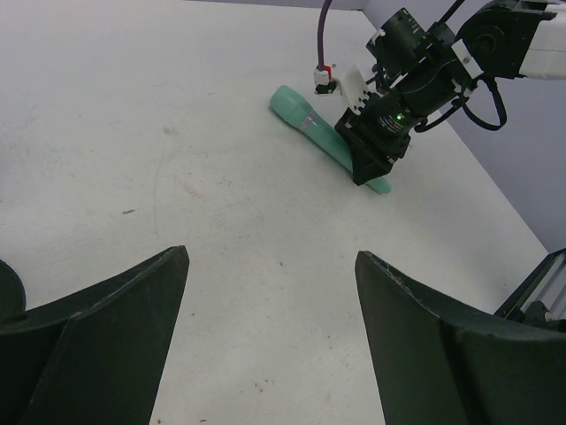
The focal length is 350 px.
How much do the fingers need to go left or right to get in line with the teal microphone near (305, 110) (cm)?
3.6 cm right
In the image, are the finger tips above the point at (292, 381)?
yes
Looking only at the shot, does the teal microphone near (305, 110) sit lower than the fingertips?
no
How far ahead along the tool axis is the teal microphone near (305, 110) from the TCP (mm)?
374 mm
